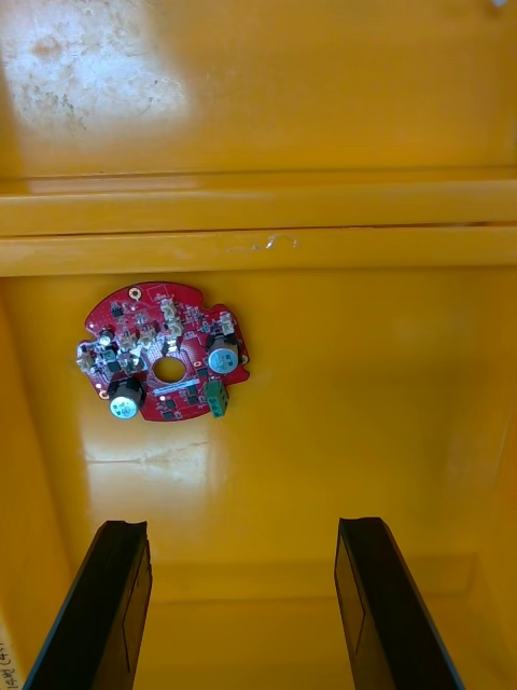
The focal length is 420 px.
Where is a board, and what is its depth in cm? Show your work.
Location: (162, 356)
Opposite edges: (77, 352), (247, 352)
Size in pixels = 247 − 77 = 170 px
True size ≈ 9.6 cm
Distance = focal length × true size / size in pixels = 420 × 9.6 / 170 = 23.7 cm
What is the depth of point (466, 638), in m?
0.297
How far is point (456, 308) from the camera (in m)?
0.237
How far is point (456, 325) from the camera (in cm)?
24.0
